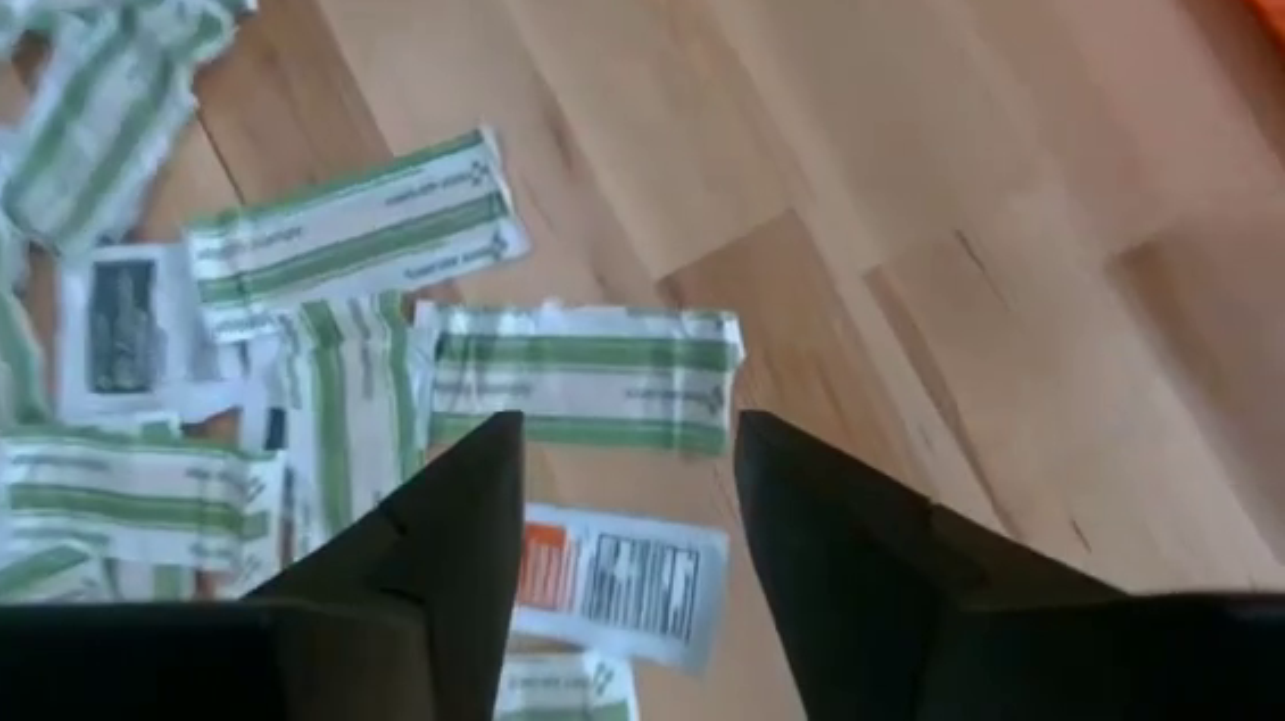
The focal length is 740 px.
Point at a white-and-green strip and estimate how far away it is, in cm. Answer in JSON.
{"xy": [399, 228], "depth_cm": 19.0}
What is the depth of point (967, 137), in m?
0.172
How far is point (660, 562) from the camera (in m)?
0.177
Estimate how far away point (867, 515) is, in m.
0.071
